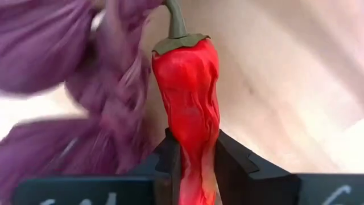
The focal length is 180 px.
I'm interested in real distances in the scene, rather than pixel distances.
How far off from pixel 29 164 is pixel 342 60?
233 millimetres

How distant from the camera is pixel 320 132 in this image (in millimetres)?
134

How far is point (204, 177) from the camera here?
0.096 metres

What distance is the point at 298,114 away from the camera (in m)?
0.133

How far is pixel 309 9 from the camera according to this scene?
0.113 m

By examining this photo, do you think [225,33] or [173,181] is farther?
[225,33]

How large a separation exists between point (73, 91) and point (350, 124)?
0.198 metres

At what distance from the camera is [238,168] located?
0.066 m

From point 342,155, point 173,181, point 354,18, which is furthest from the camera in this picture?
point 342,155

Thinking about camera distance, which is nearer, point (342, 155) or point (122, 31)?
point (122, 31)

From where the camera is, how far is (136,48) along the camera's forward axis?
124 mm

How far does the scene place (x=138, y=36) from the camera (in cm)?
12.5

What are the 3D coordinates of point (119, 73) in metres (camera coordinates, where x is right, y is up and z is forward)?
(-0.041, 0.020, 0.121)

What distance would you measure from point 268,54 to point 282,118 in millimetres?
48

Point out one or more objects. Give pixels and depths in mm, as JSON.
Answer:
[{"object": "red chili pepper", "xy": [190, 97], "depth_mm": 85}]

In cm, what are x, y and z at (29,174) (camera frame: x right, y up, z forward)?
(-11.2, -5.2, 13.5)

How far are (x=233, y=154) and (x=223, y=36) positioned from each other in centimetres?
8.3

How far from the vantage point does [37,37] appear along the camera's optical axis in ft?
0.382
